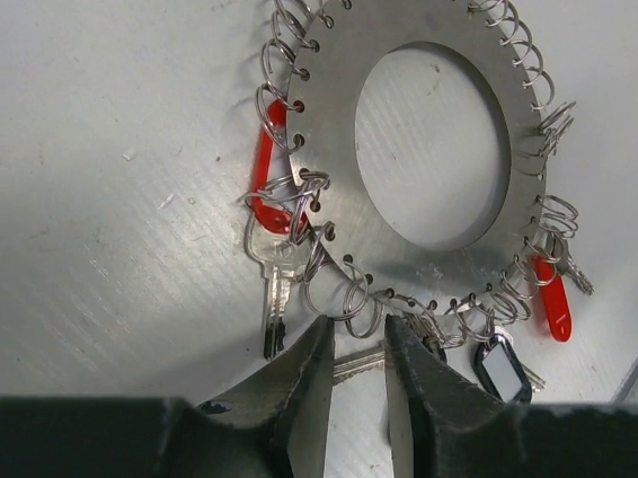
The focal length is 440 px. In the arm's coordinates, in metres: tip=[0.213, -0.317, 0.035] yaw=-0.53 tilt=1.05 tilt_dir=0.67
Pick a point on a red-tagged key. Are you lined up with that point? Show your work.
Red-tagged key: pixel (552, 293)
Going straight down, the gripper lands at: (337, 320)
Gap right in the picture ≈ 0.121 m
Gap up in the picture ≈ 0.012 m
Picture right, in the arm's axes = (cos(yaw), sin(yaw)) = (cos(-0.53), sin(-0.53)) = (0.863, -0.506)
Picture up, in the arm's axes = (-sin(yaw), cos(yaw)) = (0.506, 0.863)
Move = gap right × picture right + gap up × picture up = 0.121 × (0.863, -0.506) + 0.012 × (0.506, 0.863) = (0.110, -0.051) m
Goal = tip + move = (0.213, -0.317) + (0.110, -0.051) = (0.323, -0.368) m
Length of the move = √(0.110² + (-0.051)²) = 0.121 m
Lined up (within 0.02 m)? 0.121 ≥ 0.02, so no
